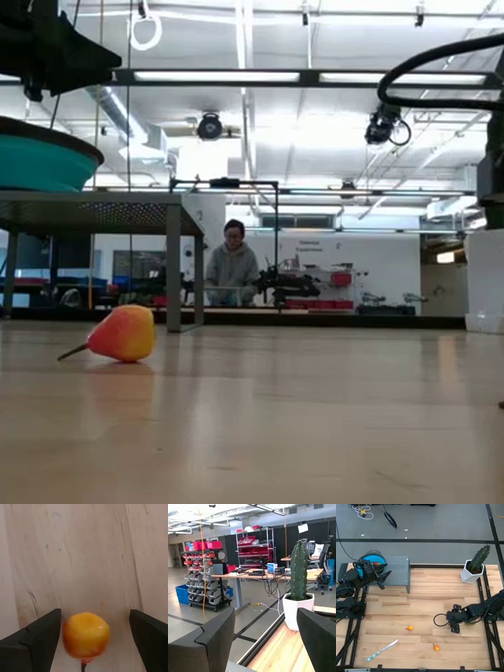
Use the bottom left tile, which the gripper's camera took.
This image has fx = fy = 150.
The separation between the fingertips and the orange toy fruit at (85,635) measures 0.025 meters.
